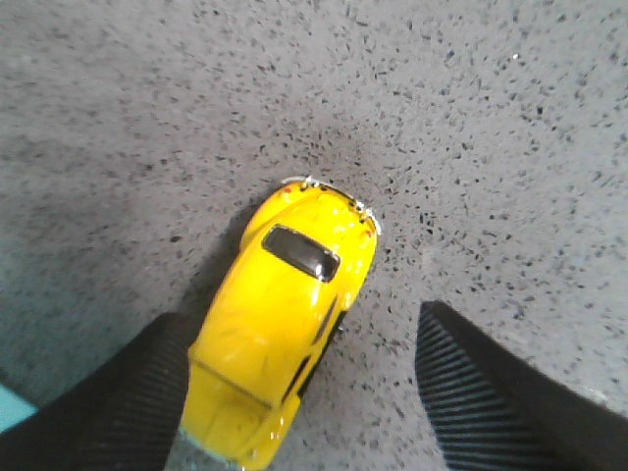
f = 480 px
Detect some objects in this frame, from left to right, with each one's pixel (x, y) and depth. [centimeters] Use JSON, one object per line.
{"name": "teal object", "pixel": [14, 409], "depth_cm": 21.3}
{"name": "yellow toy car", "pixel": [306, 254], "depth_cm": 15.8}

